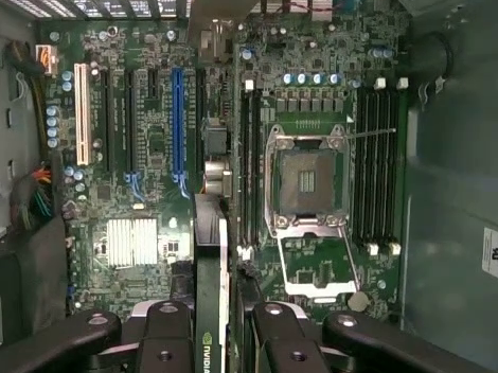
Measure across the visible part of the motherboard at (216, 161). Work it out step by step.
Actual size ≈ 30.7 cm
Edge pixels: (62, 169), (404, 153)
Apparent size = √((404 − 62)² + (169 − 153)²) = 342 px
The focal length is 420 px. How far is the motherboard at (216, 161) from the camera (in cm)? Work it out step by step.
Distance = focal length × actual size / apparent size = 420 × 30.7 / 342 = 37.7 cm
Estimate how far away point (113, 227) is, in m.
0.38
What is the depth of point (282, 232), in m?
0.37
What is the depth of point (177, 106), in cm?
36.1
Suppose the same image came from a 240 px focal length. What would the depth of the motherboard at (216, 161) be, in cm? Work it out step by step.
Distance = focal length × actual size / apparent size = 240 × 30.7 / 342 = 21.5 cm
